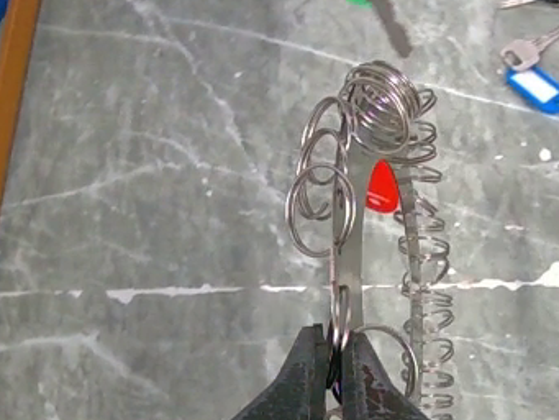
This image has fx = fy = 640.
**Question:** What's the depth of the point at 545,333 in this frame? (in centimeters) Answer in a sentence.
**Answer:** Measured from the camera, the point at 545,333 is 36.1 centimeters away.

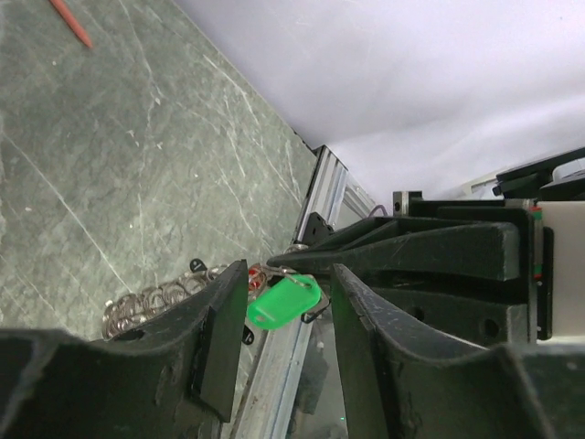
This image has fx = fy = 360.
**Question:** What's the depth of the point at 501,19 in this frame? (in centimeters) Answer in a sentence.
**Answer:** Measured from the camera, the point at 501,19 is 56.0 centimeters away.

